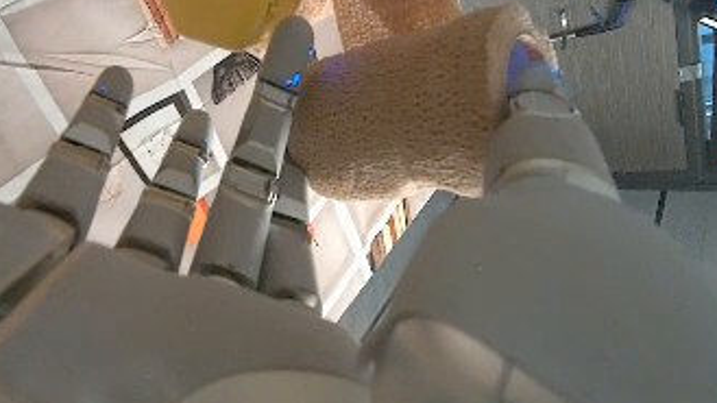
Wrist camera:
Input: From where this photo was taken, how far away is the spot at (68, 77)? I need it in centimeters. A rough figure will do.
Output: Close to 49 cm.
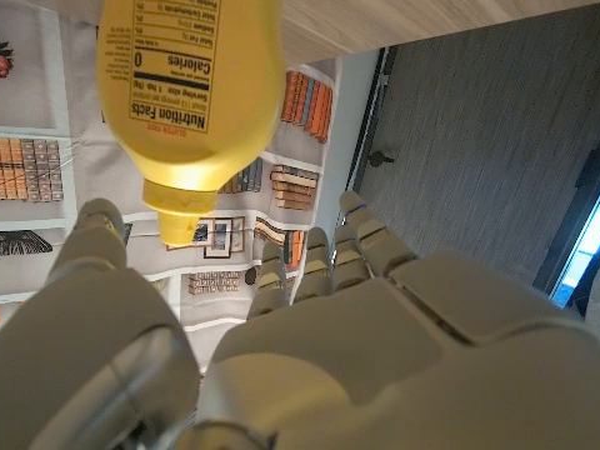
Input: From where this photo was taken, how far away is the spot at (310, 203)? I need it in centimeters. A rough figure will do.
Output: Close to 80 cm.
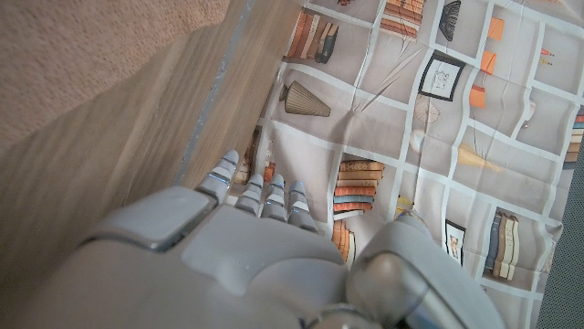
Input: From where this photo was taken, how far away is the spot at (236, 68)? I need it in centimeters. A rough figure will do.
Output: Close to 27 cm.
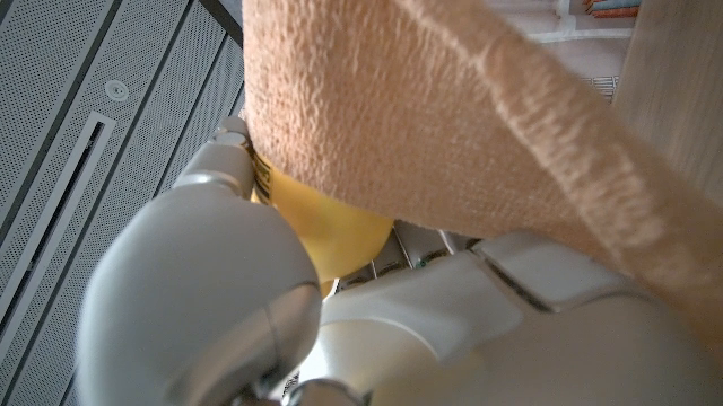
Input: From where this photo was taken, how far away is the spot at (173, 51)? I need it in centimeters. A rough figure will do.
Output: Close to 113 cm.
